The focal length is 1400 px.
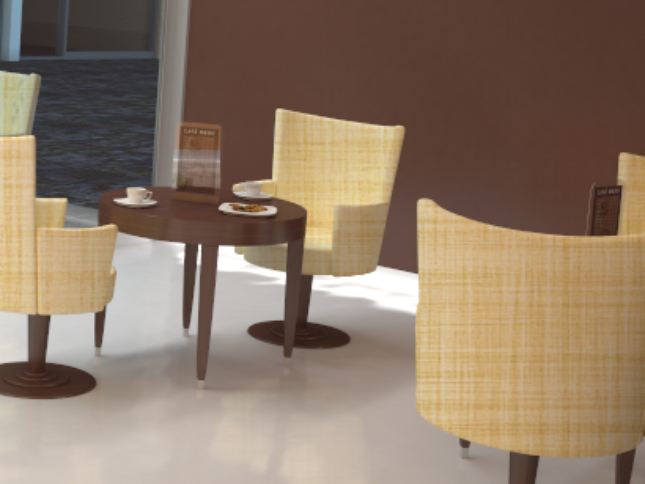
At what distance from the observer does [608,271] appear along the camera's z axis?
3925 millimetres

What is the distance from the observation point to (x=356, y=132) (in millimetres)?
6677

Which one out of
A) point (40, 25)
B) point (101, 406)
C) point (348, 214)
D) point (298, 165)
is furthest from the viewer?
point (40, 25)

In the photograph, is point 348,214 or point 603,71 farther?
point 603,71

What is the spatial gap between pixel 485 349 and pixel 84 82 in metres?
4.28

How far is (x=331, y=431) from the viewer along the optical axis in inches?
206

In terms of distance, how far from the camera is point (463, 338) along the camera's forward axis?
407 centimetres

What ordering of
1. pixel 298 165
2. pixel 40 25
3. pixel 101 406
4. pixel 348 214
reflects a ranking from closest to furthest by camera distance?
pixel 101 406
pixel 348 214
pixel 298 165
pixel 40 25

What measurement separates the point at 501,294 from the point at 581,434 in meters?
0.46

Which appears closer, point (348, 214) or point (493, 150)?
point (348, 214)

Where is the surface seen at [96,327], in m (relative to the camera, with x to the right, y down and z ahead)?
(-0.95, 0.36, 5.87)

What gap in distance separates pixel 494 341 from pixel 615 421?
417 millimetres

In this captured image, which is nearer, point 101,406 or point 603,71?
point 101,406

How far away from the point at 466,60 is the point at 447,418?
357cm

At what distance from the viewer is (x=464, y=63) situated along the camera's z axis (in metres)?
7.42

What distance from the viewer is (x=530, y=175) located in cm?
727

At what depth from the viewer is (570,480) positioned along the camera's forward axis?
4.96 m

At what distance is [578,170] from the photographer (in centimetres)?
711

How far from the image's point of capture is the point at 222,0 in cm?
819

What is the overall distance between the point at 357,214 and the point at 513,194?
56.1 inches

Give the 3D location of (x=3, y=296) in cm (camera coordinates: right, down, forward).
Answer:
(-117, 20, 507)

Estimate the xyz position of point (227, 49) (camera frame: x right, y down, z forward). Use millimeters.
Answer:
(-561, -1142, 8214)

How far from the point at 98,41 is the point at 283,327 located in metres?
2.56
